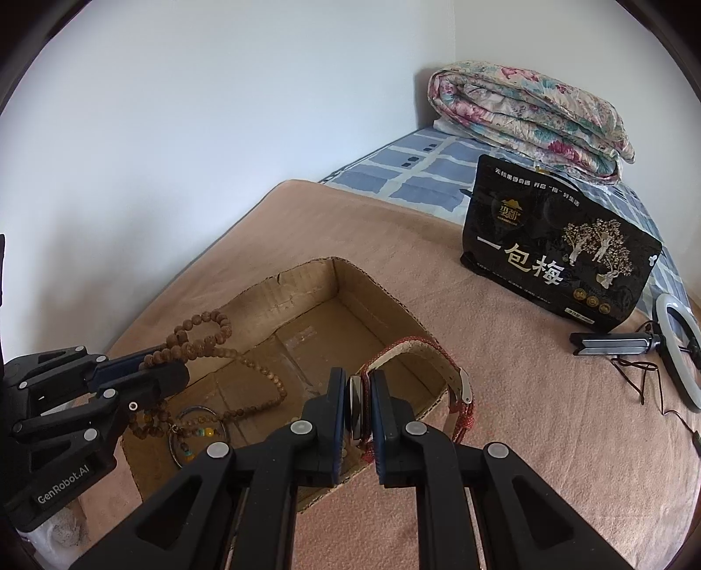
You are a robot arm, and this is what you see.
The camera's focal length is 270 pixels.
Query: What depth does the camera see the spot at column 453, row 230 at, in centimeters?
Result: Roughly 36.6 centimeters.
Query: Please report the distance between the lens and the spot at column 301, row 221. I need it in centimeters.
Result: Roughly 40.7 centimeters.
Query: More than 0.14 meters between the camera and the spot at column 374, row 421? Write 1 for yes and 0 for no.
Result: 0
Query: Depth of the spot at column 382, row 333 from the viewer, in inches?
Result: Roughly 10.1 inches.
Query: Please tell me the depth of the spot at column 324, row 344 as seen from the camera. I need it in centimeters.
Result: Roughly 26.2 centimeters.
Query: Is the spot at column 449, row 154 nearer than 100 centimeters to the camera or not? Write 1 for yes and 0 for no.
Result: 1
